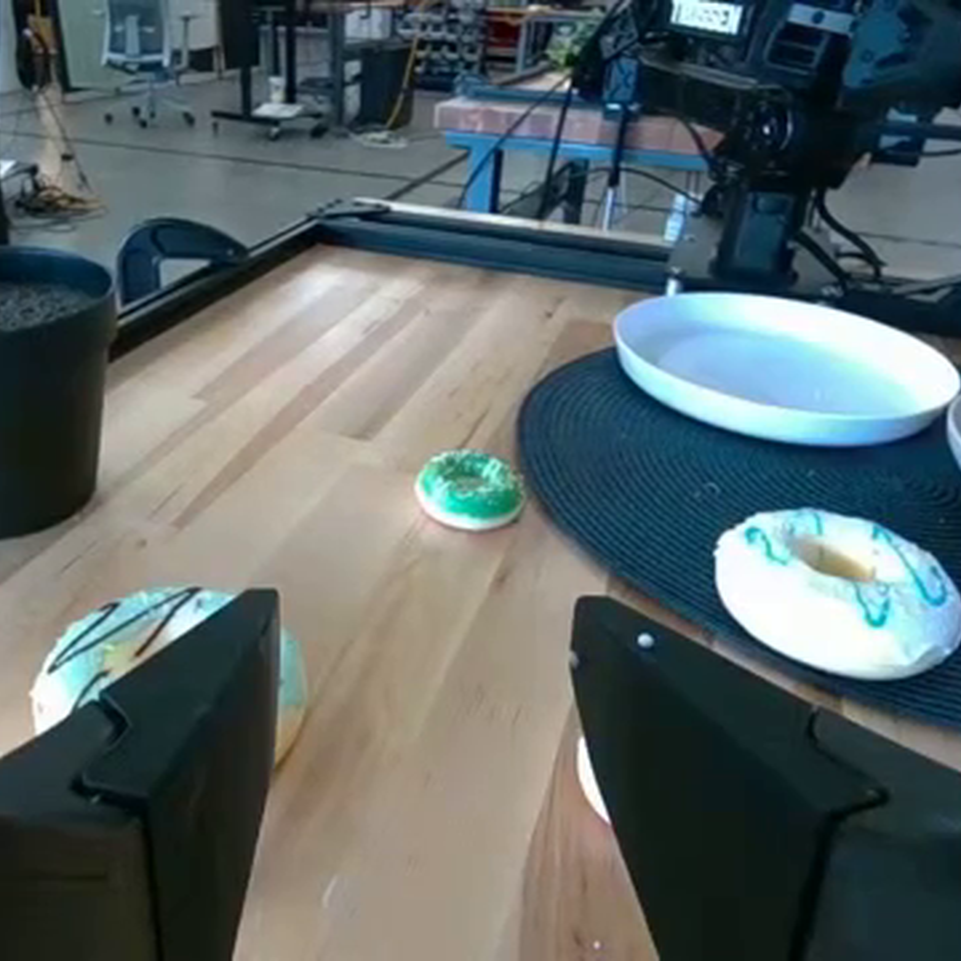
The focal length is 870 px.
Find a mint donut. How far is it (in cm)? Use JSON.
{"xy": [471, 492], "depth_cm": 39.1}
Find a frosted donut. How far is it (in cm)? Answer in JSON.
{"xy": [836, 591], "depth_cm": 30.5}
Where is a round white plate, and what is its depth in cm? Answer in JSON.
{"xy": [791, 372], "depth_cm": 54.8}
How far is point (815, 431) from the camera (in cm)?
45.4
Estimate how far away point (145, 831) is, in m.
0.056
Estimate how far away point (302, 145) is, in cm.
448.6
